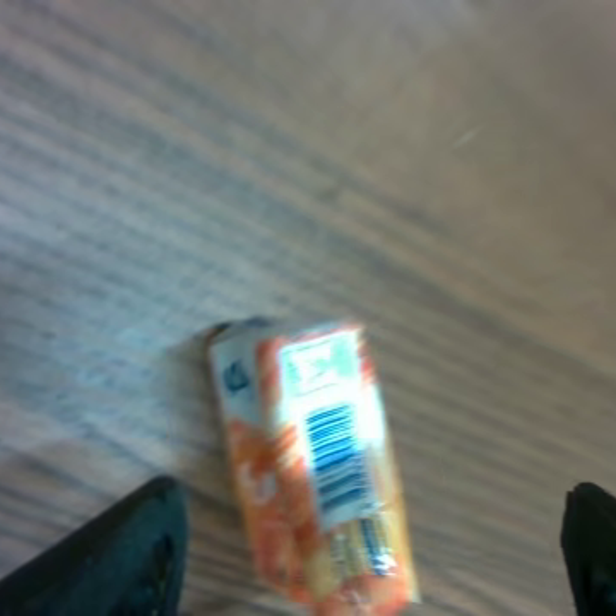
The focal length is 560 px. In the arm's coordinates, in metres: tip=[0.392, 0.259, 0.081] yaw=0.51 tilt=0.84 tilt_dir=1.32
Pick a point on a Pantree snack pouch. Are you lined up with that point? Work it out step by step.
Pantree snack pouch: pixel (295, 379)
Going straight down, the gripper lands at: (273, 477)
Offset right in the image ~ 0.001 m
Offset up in the image ~ 0.022 m
Image right, in the arm's axes = (cos(yaw), sin(yaw)) = (cos(0.51), sin(0.51)) = (0.873, 0.488)
Image up, in the arm's axes = (-sin(yaw), cos(yaw)) = (-0.488, 0.873)
Move = offset right * image right + offset up * image up = 0.001 * (0.873, 0.488) + 0.022 * (-0.488, 0.873) = (-0.010, 0.020) m
Target = tip + move = (0.392, 0.259) + (-0.010, 0.020) = (0.382, 0.279) m
Length of the move = sqrt((-0.010)**2 + 0.020**2) = 0.022 m
Lined up (within 0.02 m)? 0.022 >= 0.02, so no
